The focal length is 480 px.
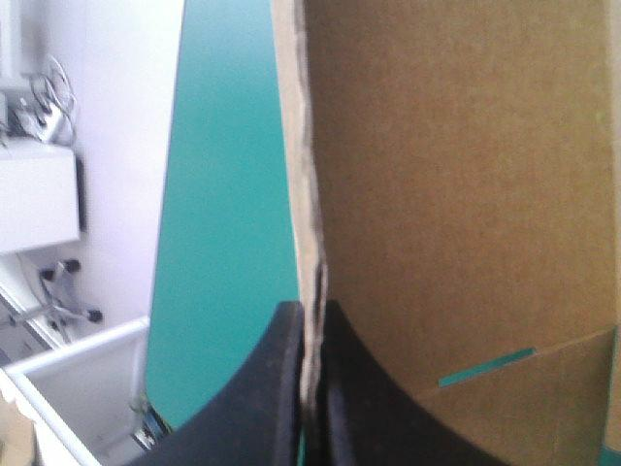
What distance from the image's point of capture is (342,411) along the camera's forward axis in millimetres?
72

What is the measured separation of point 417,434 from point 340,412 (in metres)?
0.012

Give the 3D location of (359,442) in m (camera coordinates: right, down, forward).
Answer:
(0.007, 0.030, 0.063)

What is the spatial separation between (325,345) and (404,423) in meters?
0.028

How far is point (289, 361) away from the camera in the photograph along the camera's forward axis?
8.7cm

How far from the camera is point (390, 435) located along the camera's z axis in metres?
0.065

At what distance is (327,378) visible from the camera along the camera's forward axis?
83 millimetres

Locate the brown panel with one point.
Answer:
(466, 175)

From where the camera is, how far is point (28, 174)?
8.059ft

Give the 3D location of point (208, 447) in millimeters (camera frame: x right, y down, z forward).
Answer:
(-13, 31, 62)

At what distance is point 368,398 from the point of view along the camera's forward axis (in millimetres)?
75

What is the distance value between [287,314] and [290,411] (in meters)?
0.035

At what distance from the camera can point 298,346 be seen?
0.094 metres

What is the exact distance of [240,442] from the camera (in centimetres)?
6.3
